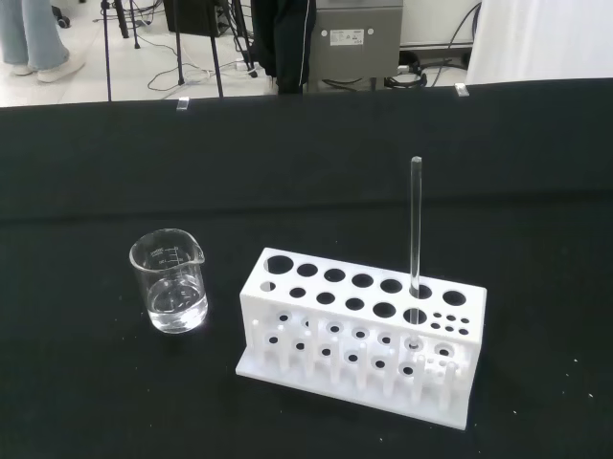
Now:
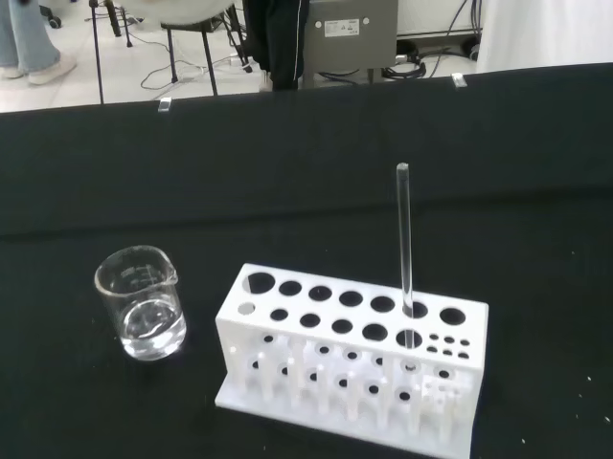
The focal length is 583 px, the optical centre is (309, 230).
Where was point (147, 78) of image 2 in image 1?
[154, 80]
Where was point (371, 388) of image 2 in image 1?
[377, 363]
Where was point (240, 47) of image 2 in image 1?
[247, 52]
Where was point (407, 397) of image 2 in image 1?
[410, 371]
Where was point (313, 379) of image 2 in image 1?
[326, 353]
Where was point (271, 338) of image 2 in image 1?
[286, 317]
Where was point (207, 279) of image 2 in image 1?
[226, 264]
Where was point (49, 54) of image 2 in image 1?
[58, 52]
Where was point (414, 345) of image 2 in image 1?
[418, 322]
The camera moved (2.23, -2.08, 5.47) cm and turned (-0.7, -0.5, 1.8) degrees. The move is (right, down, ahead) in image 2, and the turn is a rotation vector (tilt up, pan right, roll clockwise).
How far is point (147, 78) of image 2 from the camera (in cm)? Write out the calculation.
Same point in image 1: (154, 80)
Lens distortion: small
Corrected for the turn = (154, 80) rotated by (0.7, 0.5, -1.8) degrees = (154, 78)
Shift in x = 154 - 147 = 7 px, too small to triangulate
Estimated depth ≈ 273.8 cm
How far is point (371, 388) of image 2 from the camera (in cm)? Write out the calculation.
Same point in image 1: (377, 363)
Lens distortion: small
Corrected for the turn = (377, 363) rotated by (0.7, 0.5, -1.8) degrees = (386, 353)
Shift in y = 353 - 388 = -35 px
Pixels from centre = 353 - 230 = 123 px
Depth = (focal length · move down - pixels from centre · move ahead) / shift = (583 · (-2.08) - 123 · 5.47) / (-35) = (-1212.64 - 672.81) / (-35) = -1885.45 / (-35) = 53.9 cm
